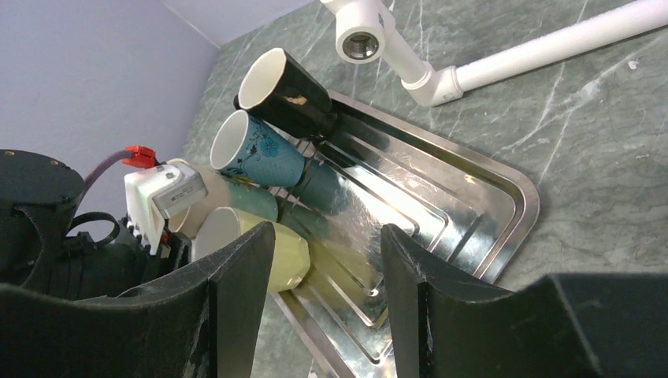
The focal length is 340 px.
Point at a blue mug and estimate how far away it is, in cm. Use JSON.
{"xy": [254, 157], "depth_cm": 40.0}
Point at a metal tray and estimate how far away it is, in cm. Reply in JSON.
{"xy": [391, 175], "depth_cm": 38.0}
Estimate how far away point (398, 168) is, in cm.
37.7
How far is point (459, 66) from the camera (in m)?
0.38
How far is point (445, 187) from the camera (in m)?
0.33
